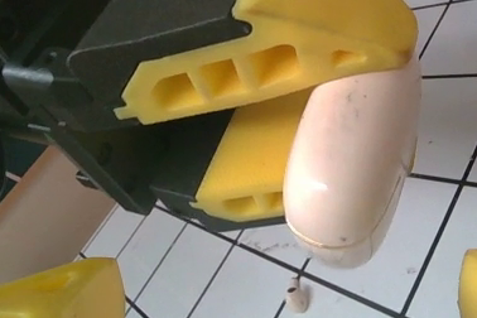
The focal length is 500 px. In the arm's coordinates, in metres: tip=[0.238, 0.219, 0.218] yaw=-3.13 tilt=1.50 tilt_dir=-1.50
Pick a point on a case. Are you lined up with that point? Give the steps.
Case: at (361, 167)
Going straight down, the gripper lands: below the image
Gap right in the image ≈ 0.021 m
Gap up in the image ≈ 0.014 m
Image right, in the arm's axes = (cos(yaw), sin(yaw)) = (cos(-3.13), sin(-3.13)) = (-1.000, -0.012)
Image up, in the arm's axes = (-sin(yaw), cos(yaw)) = (0.012, -1.000)
Move = gap right · image right + gap up · image up = 0.021 · (-1.000, -0.012) + 0.014 · (0.012, -1.000) = (-0.021, -0.014) m
New position = tip + move = (0.238, 0.219) + (-0.021, -0.014) = (0.217, 0.205) m
Length of the move = √((-0.021)² + (-0.014)²) = 0.025 m
Lined up (within 0.02 m)? 0.025 ≥ 0.02, so no
